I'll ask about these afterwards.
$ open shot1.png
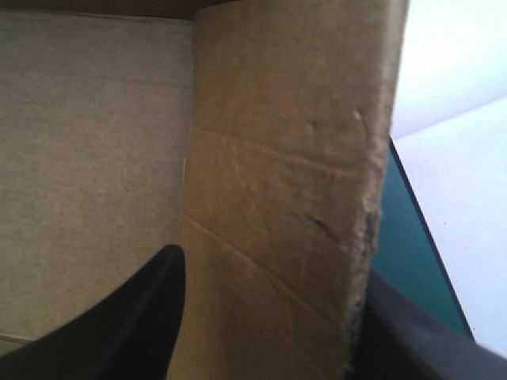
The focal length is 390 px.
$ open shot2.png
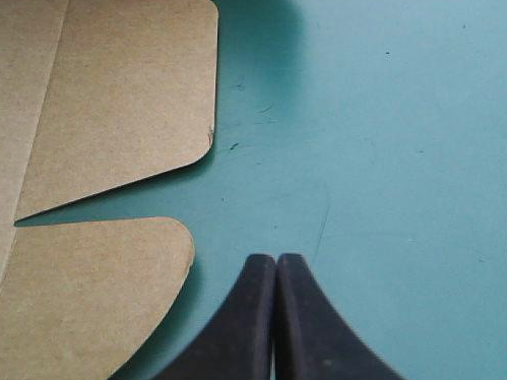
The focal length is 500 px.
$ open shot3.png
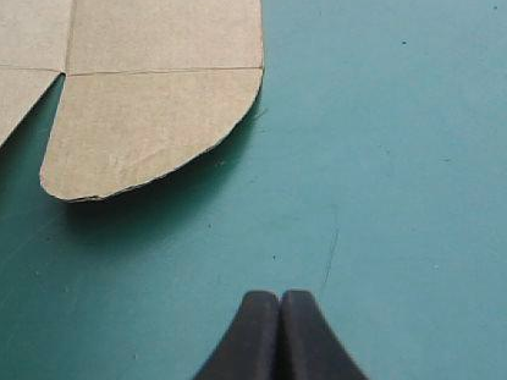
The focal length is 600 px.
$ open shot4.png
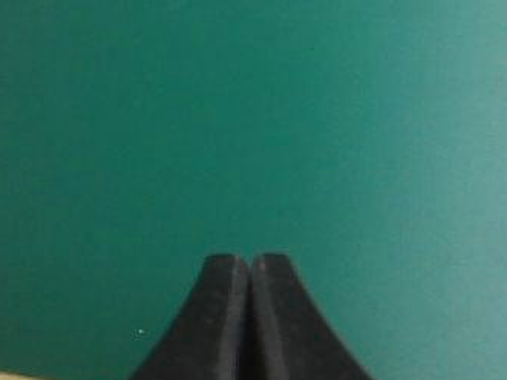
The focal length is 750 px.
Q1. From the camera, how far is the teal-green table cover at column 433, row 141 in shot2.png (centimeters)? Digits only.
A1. 27.3

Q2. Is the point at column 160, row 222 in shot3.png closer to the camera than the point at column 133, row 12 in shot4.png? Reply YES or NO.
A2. YES

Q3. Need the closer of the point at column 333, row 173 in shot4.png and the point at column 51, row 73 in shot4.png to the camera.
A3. point at column 333, row 173 in shot4.png

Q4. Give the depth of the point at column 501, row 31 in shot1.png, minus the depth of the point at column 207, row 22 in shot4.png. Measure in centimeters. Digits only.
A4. -34.0

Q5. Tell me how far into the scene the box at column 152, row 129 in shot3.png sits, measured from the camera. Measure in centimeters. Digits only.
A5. 27.7

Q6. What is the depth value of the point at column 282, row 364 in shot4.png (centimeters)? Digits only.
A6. 8.9

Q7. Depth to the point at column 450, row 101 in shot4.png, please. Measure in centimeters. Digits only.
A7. 46.2

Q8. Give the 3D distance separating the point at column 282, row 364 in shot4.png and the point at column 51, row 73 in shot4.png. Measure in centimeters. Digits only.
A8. 53.8

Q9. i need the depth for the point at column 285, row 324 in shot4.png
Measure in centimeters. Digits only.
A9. 9.7

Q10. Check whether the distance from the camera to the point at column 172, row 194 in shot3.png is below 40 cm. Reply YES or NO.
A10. YES

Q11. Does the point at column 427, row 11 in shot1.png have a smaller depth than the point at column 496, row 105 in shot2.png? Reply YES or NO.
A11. YES

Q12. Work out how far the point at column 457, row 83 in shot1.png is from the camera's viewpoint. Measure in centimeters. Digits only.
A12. 22.6

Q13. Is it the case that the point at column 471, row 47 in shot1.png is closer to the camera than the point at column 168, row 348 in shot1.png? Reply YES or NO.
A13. NO

